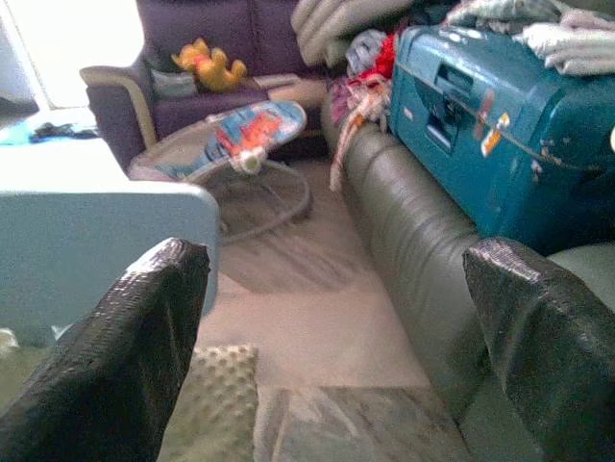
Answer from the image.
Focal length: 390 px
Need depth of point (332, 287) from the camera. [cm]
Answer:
120.2
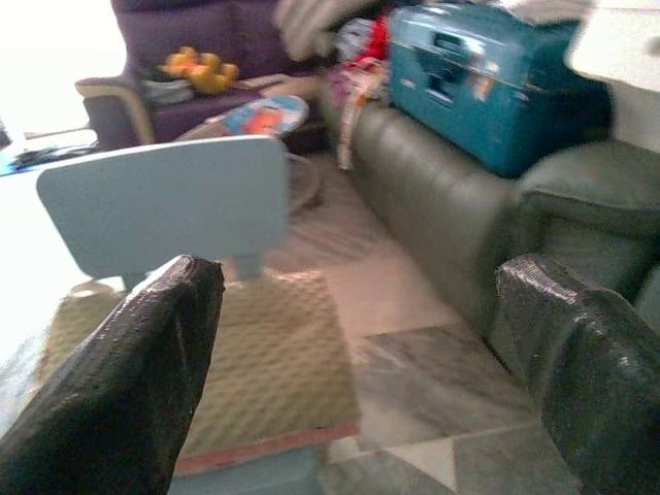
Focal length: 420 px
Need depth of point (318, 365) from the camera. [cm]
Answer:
56.2
